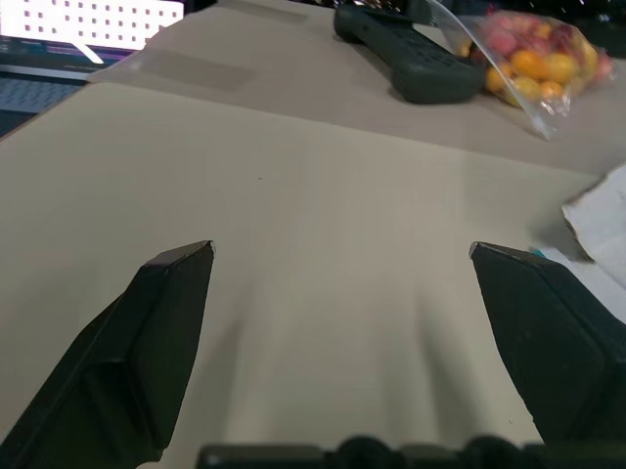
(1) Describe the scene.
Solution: Two dark gripper fingers reach over a mostly empty, pale tabletop. Toward the back are a dark handheld-looking device and a clear bag of red, orange and yellow round items, with a lit screen at the upper left. Something white and paper-like lies at the right edge.
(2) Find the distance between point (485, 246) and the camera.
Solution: 3.8 inches
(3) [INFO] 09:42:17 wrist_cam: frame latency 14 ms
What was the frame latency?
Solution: The frame latency was 14 ms.
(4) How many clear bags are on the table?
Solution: There is one clear bag on the table.
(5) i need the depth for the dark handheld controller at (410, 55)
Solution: 12.8 inches
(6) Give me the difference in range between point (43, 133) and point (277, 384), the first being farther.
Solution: 3.9 inches
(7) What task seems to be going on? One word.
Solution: Unclear
